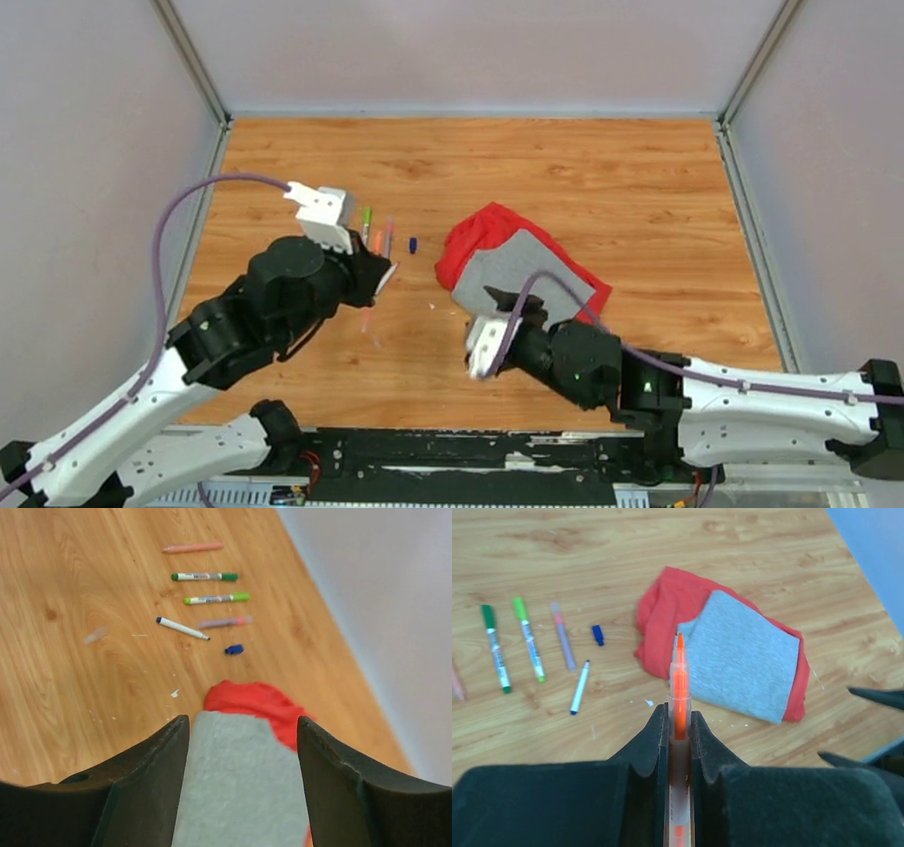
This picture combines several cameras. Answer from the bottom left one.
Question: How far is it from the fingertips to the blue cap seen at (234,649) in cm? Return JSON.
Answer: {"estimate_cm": 34.7}

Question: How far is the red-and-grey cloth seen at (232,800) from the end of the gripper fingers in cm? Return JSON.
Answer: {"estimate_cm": 23.9}

